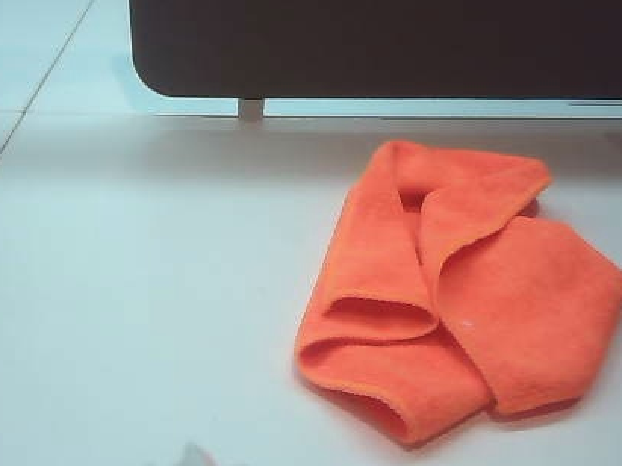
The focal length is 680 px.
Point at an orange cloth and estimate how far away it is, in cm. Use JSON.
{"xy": [457, 304], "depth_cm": 35.5}
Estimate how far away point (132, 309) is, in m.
0.372
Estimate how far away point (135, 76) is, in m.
0.700
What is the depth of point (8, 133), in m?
0.570
